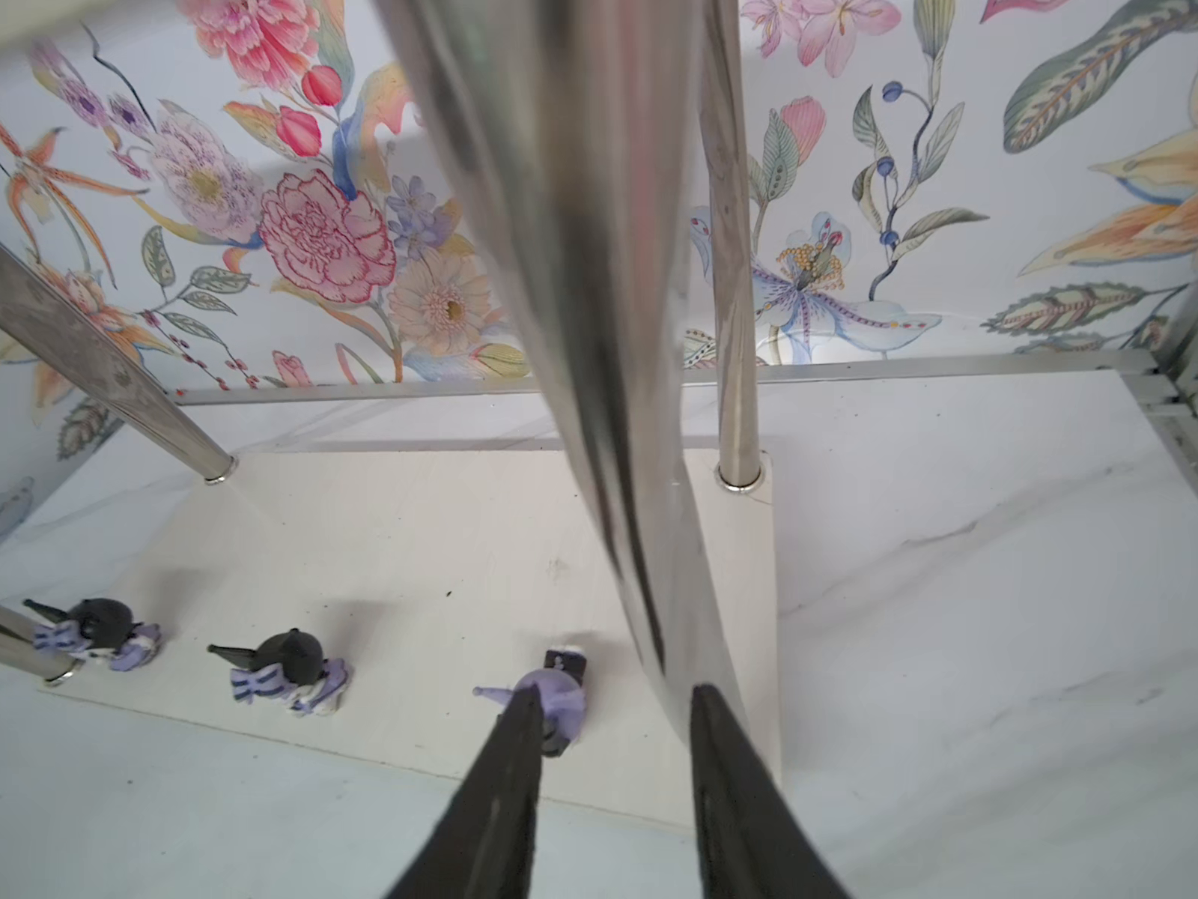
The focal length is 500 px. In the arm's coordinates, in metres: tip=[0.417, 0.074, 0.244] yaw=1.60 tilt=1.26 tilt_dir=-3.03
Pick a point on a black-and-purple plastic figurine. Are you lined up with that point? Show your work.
Black-and-purple plastic figurine: at (283, 672)
Going straight down, the gripper lands at: (711, 866)
Gap right in the picture ≈ -0.202 m
Gap up in the picture ≈ 0.069 m
Picture right, in the arm's axes = (cos(yaw), sin(yaw)) = (cos(1.60), sin(1.60)) = (-0.029, 1.000)
Picture up, in the arm's axes = (-sin(yaw), cos(yaw)) = (-1.000, -0.029)
Move = gap right × picture right + gap up × picture up = -0.202 × (-0.029, 1.000) + 0.069 × (-1.000, -0.029) = (-0.063, -0.204) m
New position = tip + move = (0.417, 0.074) + (-0.063, -0.204) = (0.354, -0.130) m
Distance to move = √((-0.063)² + (-0.204)²) = 0.214 m
Lined up (within 0.02 m)? 0.214 ≥ 0.02, so no
